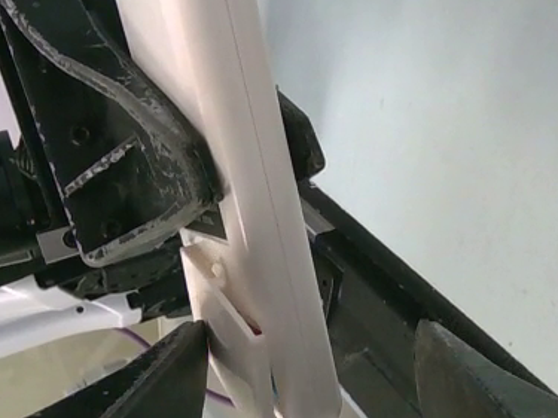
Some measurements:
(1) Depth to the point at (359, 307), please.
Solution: ~0.460 metres.
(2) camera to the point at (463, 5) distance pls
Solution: ~0.315 metres.
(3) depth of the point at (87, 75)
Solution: ~0.156 metres.
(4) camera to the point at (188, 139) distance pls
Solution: ~0.125 metres.
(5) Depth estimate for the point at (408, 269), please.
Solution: ~0.407 metres.
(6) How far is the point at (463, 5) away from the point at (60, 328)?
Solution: ~0.339 metres.
